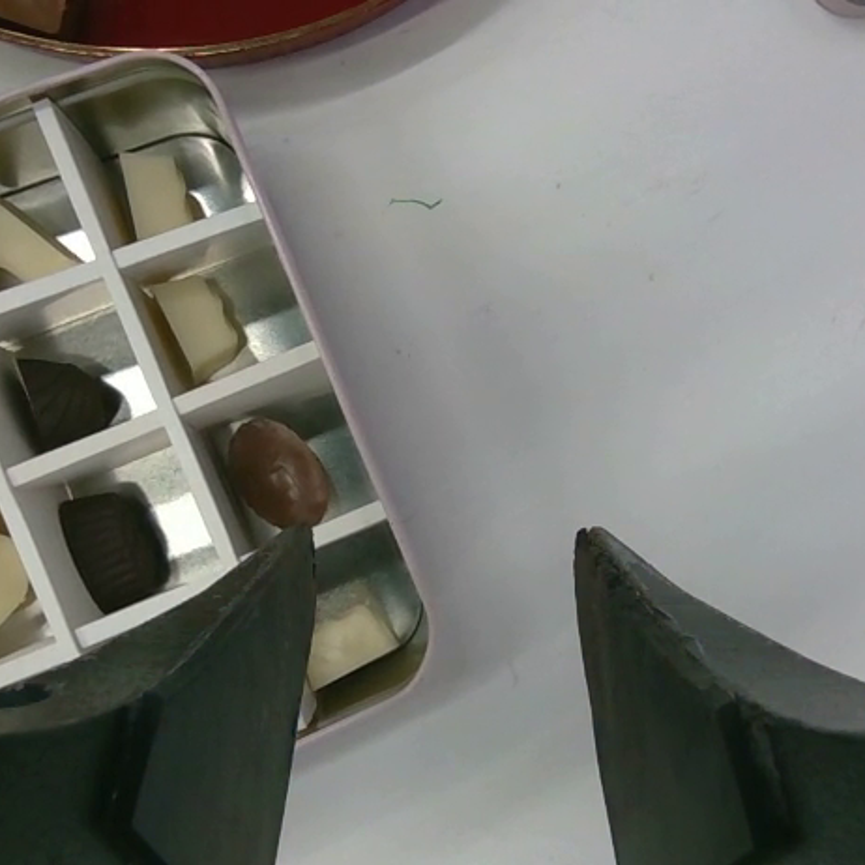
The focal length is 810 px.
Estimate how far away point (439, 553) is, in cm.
26.5
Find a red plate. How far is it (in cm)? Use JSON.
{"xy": [276, 36], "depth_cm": 24.6}
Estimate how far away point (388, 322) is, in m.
0.27
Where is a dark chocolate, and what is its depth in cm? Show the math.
Location: (109, 532)
Edges: (75, 562), (155, 530)
Size in the image = √((155 - 75)² + (562 - 530)²) = 86 px
True size ≈ 2.4 cm
Distance from the camera = focal length × true size / size in the image = 810 × 2.4 / 86 = 22.6 cm
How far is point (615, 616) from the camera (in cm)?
11.2
